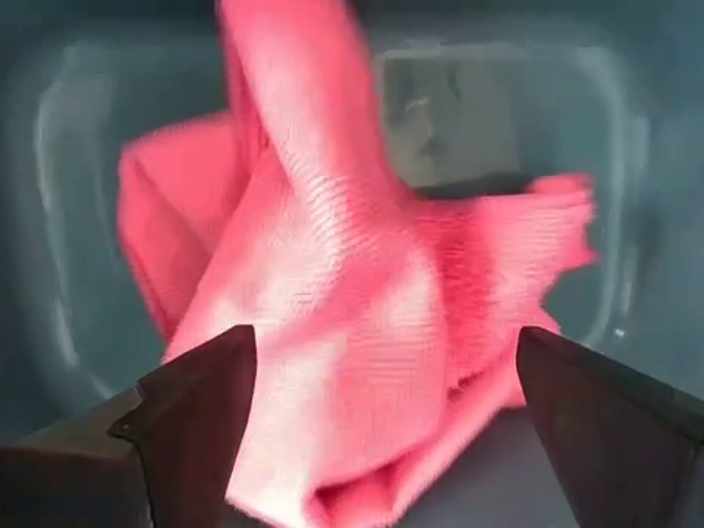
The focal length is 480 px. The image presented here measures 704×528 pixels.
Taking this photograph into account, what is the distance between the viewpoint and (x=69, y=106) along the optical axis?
172 mm

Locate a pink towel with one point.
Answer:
(346, 295)

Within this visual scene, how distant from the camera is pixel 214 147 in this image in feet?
0.568

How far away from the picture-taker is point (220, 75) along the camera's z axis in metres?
0.177

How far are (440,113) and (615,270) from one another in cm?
10.5

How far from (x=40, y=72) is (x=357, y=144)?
0.120 m

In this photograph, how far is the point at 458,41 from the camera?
0.187 metres

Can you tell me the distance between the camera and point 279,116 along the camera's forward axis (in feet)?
0.416

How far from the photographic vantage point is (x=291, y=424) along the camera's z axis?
0.147 metres

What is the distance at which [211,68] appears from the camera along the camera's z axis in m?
0.176

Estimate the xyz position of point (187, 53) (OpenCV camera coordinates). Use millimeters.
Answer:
(-61, -78, 175)

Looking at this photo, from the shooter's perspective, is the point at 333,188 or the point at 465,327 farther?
the point at 465,327

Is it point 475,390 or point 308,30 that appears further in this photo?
point 475,390

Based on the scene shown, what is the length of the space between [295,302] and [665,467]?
94 millimetres

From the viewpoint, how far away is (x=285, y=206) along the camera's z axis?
0.135m

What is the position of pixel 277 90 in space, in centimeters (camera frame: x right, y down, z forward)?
(-2.0, -4.6, 12.6)

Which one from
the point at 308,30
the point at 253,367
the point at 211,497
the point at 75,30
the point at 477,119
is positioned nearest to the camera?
the point at 211,497

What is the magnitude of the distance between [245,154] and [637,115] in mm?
160
